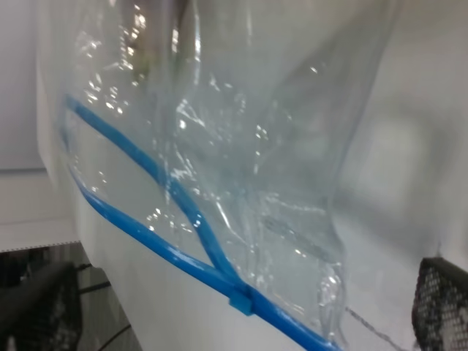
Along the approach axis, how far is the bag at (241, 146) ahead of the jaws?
Approx. 12.8 cm

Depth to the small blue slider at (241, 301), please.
Approx. 17.9 cm

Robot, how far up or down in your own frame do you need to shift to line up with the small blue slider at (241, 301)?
4.2 cm down

